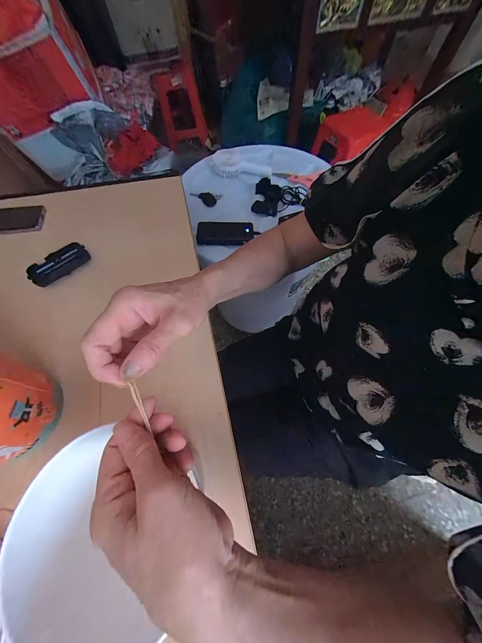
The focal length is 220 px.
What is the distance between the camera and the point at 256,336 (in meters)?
0.453

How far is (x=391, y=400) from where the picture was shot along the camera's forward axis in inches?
8.77

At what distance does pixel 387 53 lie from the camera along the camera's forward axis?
1.596 metres

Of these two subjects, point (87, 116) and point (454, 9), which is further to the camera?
point (454, 9)

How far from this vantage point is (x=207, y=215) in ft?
2.347

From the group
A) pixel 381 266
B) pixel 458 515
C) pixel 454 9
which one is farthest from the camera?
pixel 454 9

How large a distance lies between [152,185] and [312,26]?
4.927ft

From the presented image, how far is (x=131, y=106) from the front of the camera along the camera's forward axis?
109.5cm

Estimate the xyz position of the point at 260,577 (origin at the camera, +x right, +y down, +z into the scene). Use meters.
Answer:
(0.012, 0.166, 0.143)

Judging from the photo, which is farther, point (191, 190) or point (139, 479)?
point (191, 190)

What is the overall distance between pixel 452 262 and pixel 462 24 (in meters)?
2.177

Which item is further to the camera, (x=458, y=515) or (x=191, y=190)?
(x=191, y=190)

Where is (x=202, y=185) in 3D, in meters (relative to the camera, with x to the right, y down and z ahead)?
(-0.127, -0.453, 0.732)

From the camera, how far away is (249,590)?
132 millimetres

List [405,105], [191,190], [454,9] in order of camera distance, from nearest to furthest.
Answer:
[191,190], [454,9], [405,105]

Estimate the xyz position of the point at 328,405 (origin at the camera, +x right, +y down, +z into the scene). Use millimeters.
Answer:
(158, 152, 397)

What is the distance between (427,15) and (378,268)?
6.602 feet

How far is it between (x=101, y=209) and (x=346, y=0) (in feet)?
4.918

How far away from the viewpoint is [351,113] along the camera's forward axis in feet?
4.789

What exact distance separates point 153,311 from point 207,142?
234.0 centimetres

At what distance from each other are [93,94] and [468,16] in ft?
6.542

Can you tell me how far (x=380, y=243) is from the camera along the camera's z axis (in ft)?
0.737

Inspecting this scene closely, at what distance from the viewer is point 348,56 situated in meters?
1.666
